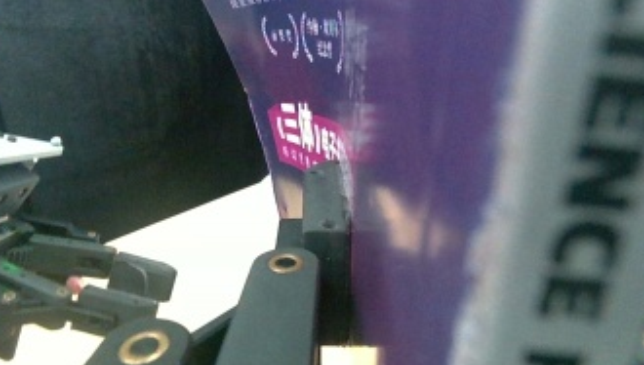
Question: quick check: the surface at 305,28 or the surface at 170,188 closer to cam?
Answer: The surface at 305,28, it seems.

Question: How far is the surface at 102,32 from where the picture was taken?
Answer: Somewhere near 109.1 centimetres.

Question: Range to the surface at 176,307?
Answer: It's roughly 42.0 centimetres from the lens.

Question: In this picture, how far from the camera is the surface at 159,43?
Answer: Somewhere near 119.5 centimetres.

